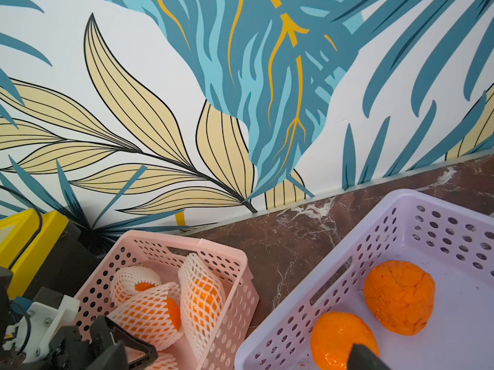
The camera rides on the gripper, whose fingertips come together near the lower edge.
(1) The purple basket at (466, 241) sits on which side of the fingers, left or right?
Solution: Right
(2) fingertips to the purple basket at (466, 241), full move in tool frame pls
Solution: Right: 23.4 centimetres; down: 5.1 centimetres; forward: 15.8 centimetres
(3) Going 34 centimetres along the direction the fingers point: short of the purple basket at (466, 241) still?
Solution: No
